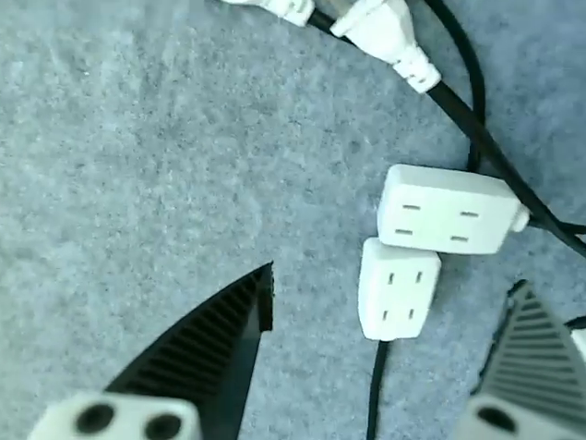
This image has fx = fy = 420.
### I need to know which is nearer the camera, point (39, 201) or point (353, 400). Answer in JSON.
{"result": "point (39, 201)"}

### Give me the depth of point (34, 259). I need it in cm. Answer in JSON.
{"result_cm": 18.5}

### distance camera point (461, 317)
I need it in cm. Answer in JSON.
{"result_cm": 21.4}

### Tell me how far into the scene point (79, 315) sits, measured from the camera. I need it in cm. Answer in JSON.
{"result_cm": 20.0}

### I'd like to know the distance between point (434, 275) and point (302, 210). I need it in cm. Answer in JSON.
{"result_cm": 6.2}

